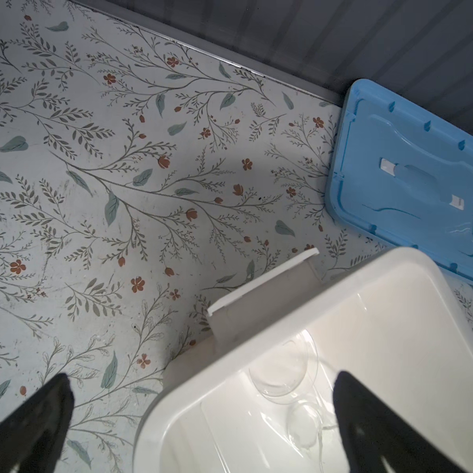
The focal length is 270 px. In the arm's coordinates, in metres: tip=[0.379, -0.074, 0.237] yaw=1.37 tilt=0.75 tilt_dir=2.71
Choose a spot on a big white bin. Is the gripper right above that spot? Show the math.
Big white bin: pixel (383, 321)
Spot straight below the gripper: (156, 336)
Offset right in the picture ≈ 0.189 m
Offset up in the picture ≈ 0.018 m
Picture right, in the arm's axes = (cos(yaw), sin(yaw)) = (cos(1.37), sin(1.37)) = (0.199, 0.980)
Picture up, in the arm's axes = (-sin(yaw), cos(yaw)) = (-0.980, 0.199)
Move = offset right × picture right + offset up × picture up = 0.189 × (0.199, 0.980) + 0.018 × (-0.980, 0.199) = (0.020, 0.189) m
New position = tip + move = (0.379, -0.074) + (0.020, 0.189) = (0.399, 0.115) m
Distance to move = √(0.020² + 0.189²) = 0.190 m
Lined up (within 0.02 m)? 0.190 ≥ 0.02, so no
